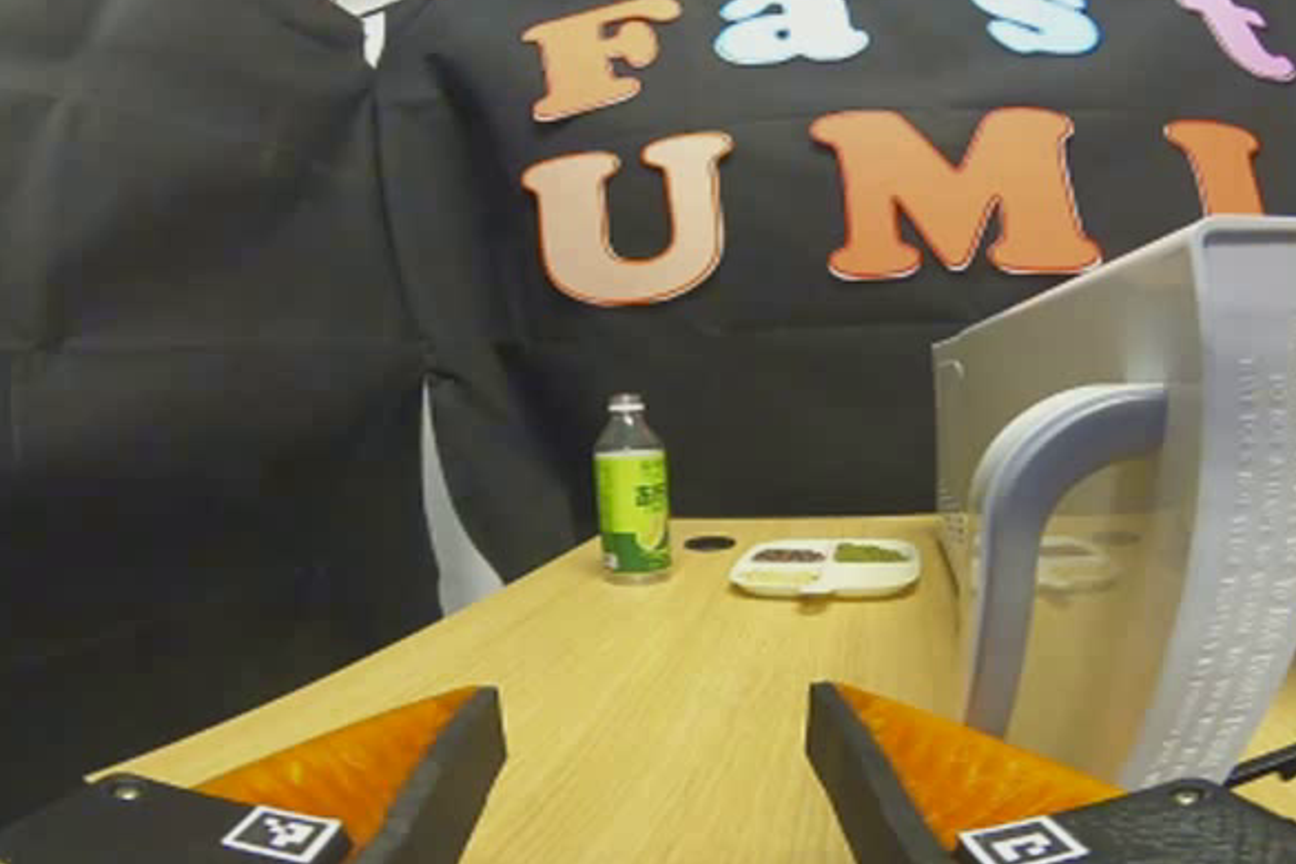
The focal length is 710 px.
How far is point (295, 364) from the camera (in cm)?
86.4
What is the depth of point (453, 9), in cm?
102.8
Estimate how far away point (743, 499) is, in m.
0.946
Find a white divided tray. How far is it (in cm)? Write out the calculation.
Position in the image: (763, 577)
Edges: (732, 567), (920, 567)
Apparent size = 920 - 732 = 188 px
Actual size ≈ 17.1 cm
Depth = focal length × actual size / apparent size = 710 × 17.1 / 188 = 64.6 cm
